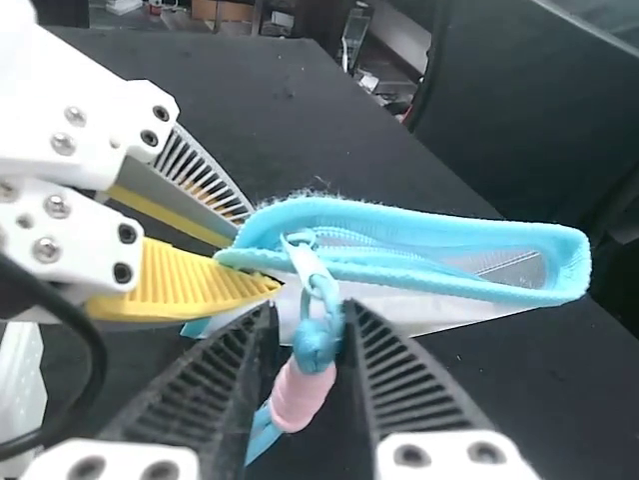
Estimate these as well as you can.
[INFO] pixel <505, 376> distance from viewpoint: 35 cm.
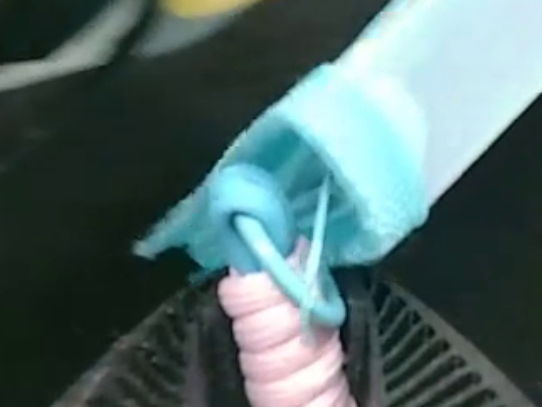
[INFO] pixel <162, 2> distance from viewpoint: 13 cm.
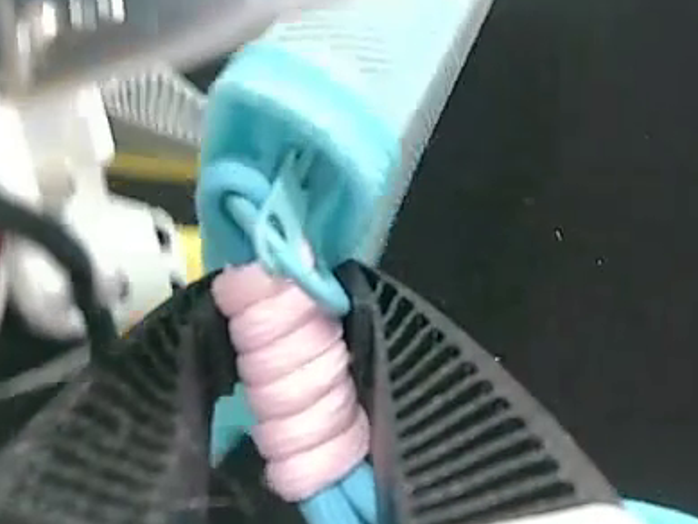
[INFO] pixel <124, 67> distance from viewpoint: 8 cm.
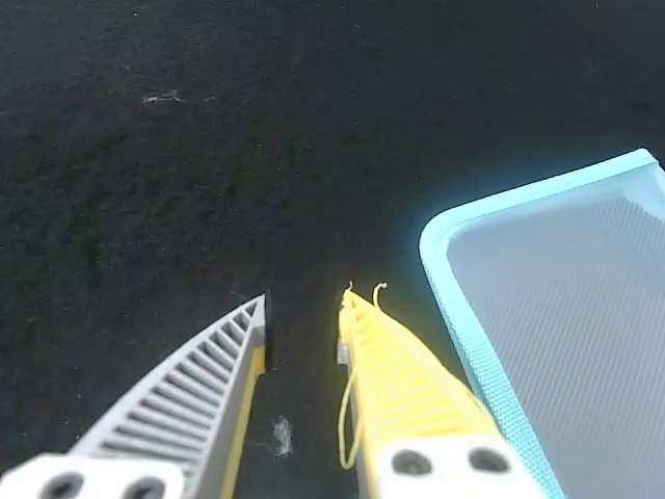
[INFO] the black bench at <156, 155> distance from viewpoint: 25 cm.
